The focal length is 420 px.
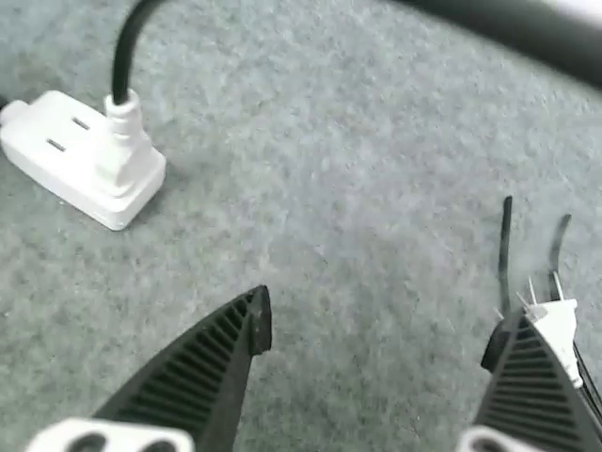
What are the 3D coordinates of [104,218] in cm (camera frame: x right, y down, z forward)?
(-7.5, -0.3, 15.6)

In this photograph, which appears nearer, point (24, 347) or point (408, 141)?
point (24, 347)

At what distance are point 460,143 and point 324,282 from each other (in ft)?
0.403

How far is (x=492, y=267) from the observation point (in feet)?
0.716

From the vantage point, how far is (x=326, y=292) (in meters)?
0.182

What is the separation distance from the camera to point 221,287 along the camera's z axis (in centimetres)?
16.7

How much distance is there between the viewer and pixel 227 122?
0.640 ft

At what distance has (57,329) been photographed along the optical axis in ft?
0.471

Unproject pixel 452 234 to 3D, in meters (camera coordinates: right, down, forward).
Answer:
(0.074, 0.004, 0.217)

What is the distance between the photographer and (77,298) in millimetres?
149

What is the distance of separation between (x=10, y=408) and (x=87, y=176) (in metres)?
0.079

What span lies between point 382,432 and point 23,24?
226 mm

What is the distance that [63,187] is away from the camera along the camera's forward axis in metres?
0.153

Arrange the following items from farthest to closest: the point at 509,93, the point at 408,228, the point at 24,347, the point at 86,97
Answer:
the point at 509,93 → the point at 408,228 → the point at 86,97 → the point at 24,347

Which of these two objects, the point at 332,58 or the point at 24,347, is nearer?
the point at 24,347

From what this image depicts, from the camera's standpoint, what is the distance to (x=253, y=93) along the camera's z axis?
0.675ft

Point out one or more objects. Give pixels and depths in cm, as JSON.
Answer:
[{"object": "plug", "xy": [127, 141], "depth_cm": 13.4}]
